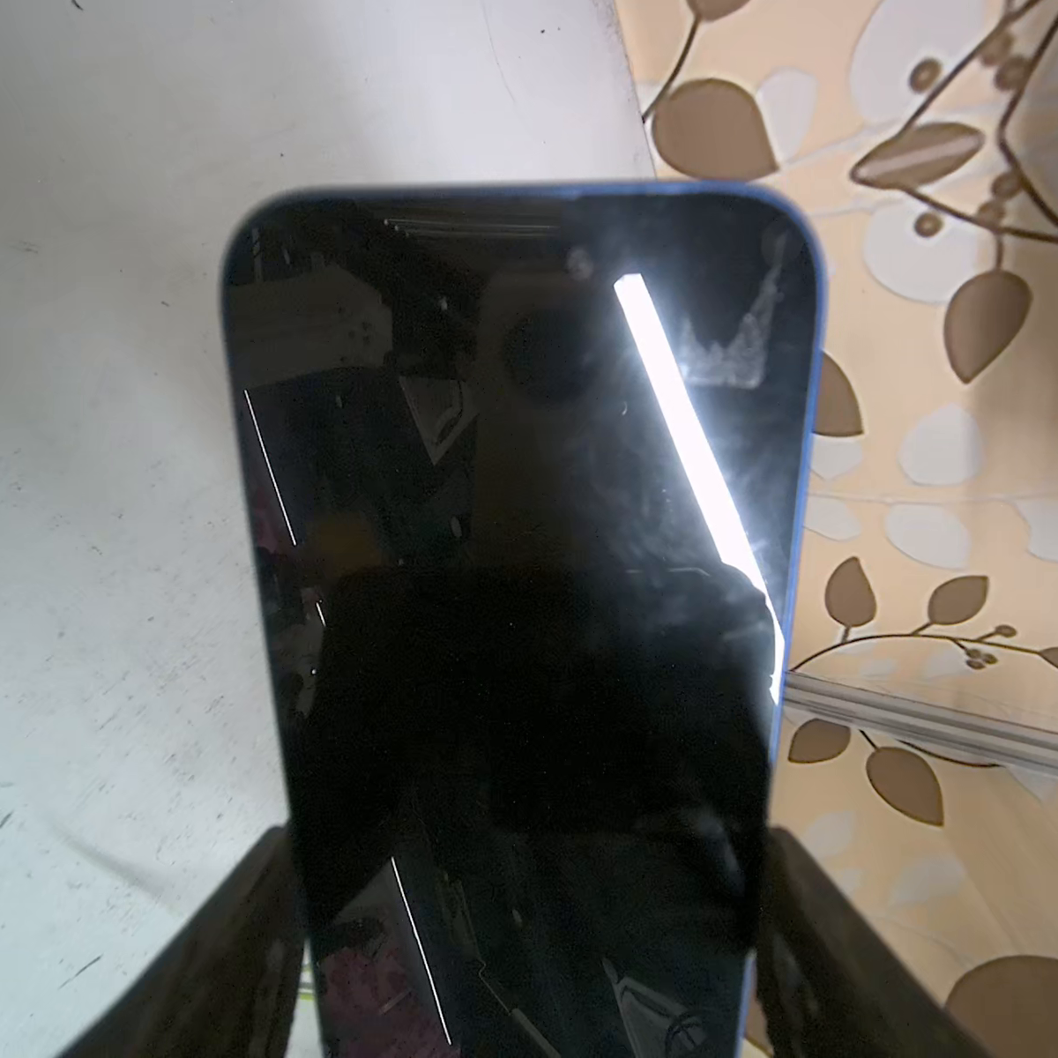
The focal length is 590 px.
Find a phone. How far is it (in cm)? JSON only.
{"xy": [524, 368], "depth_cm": 7.7}
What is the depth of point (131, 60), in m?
0.20
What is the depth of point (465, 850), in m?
0.09
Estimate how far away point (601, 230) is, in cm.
7.2
